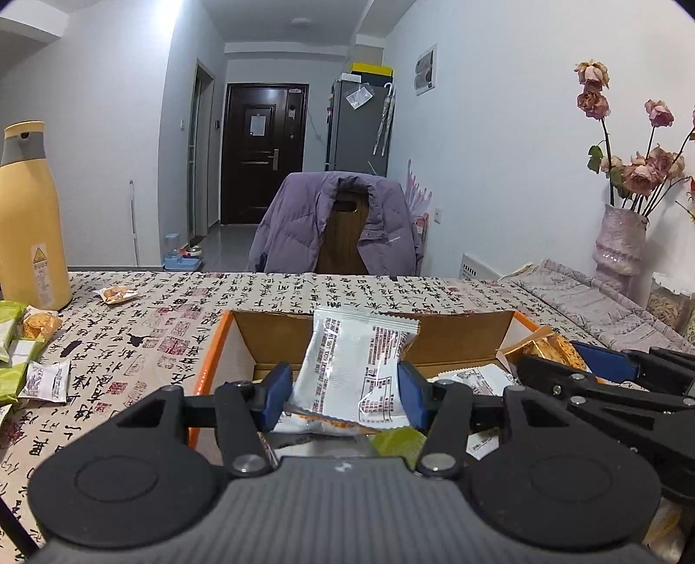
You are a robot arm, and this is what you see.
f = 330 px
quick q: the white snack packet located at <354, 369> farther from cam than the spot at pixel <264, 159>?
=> no
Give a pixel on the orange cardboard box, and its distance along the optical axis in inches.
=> <208, 365>, 8 inches
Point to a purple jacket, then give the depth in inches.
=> <297, 223>, 43 inches
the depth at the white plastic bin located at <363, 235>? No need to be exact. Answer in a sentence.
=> I can't find the white plastic bin in this picture.
